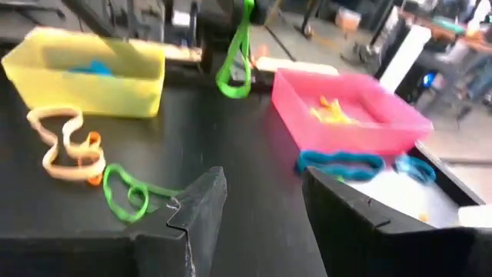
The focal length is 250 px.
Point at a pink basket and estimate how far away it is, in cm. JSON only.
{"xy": [378, 105], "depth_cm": 54.6}
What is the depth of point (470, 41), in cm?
260.8
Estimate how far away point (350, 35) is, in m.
4.432
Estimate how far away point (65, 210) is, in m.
0.240
